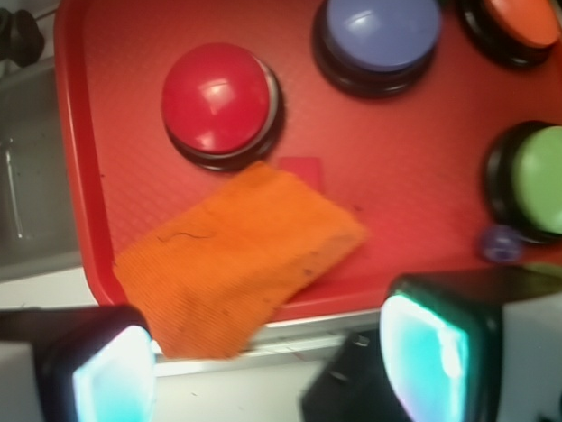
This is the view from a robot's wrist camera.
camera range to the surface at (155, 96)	0.22 m
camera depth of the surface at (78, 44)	0.22 m
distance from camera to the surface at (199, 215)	0.21 m
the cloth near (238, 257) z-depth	0.19 m
